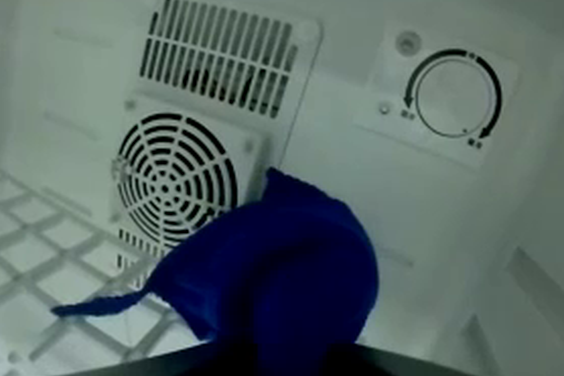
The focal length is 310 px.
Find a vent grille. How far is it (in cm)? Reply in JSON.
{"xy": [234, 57], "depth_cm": 14.6}
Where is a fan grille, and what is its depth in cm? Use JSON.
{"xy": [175, 177], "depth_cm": 16.2}
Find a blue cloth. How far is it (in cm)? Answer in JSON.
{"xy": [278, 275], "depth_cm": 10.2}
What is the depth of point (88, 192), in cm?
18.7
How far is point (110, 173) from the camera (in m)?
0.178
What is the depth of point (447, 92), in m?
0.130
